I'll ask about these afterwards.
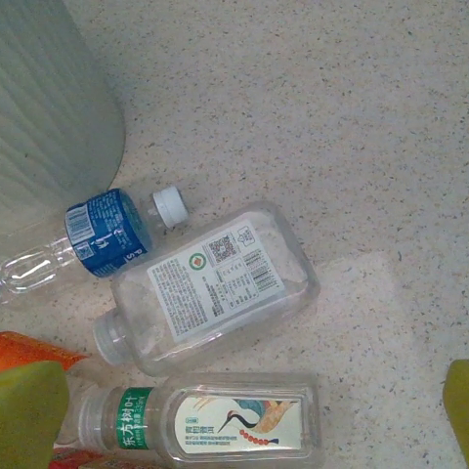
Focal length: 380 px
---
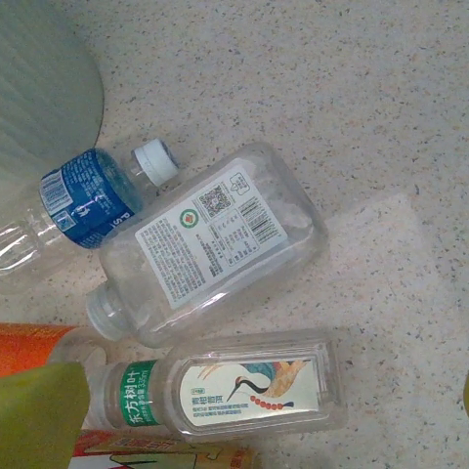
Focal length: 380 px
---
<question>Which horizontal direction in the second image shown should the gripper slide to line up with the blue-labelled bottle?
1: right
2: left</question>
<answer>2</answer>
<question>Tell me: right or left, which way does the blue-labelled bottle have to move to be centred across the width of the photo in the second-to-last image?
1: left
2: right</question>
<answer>2</answer>
